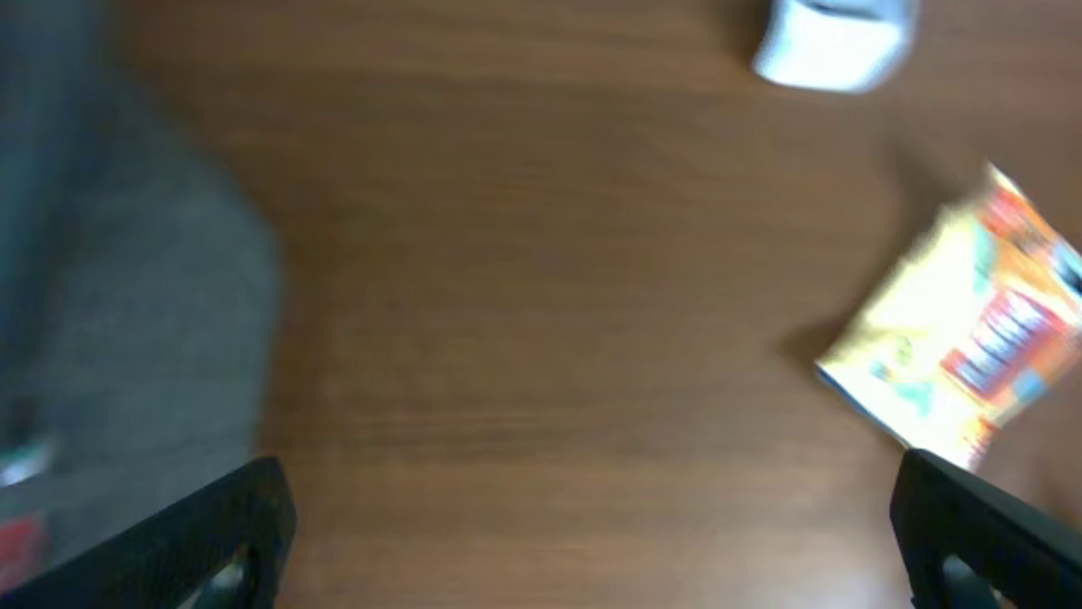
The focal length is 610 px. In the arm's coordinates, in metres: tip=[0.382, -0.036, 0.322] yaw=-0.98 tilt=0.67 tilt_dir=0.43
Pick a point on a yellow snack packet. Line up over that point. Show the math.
Yellow snack packet: pixel (983, 317)
Going straight down, the gripper lands at: (535, 417)
Offset right in the image ~ 0.316 m
Offset up in the image ~ 0.070 m
Image right, in the arm's axes = (cos(yaw), sin(yaw)) = (cos(-0.98), sin(-0.98)) = (0.557, -0.830)
Image up, in the arm's axes = (-sin(yaw), cos(yaw)) = (0.830, 0.557)
Move = offset right * image right + offset up * image up = 0.316 * (0.557, -0.830) + 0.070 * (0.830, 0.557) = (0.234, -0.223) m
Goal = tip + move = (0.382, -0.036) + (0.234, -0.223) = (0.616, -0.259) m
Distance to move = sqrt(0.234**2 + (-0.223)**2) = 0.323 m
Already lined up (within 0.02 m)? 0.323 >= 0.02, so no
